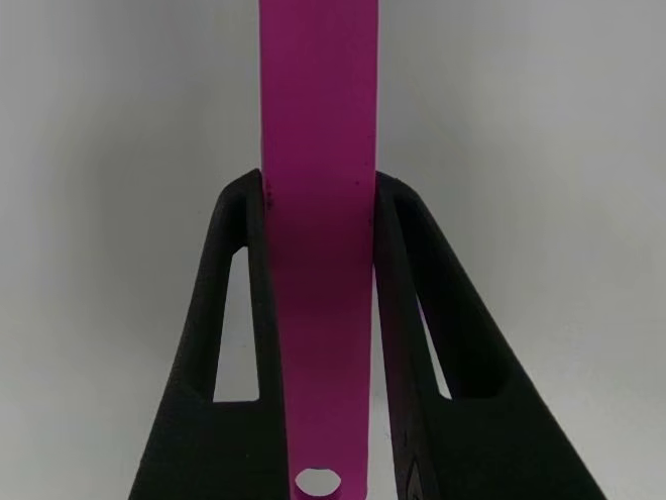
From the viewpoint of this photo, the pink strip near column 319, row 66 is 10.8 centimetres away.
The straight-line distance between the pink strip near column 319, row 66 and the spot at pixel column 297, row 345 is 5.2 centimetres.
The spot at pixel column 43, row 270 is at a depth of 16.3 centimetres.
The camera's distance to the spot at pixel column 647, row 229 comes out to 17.2 centimetres.
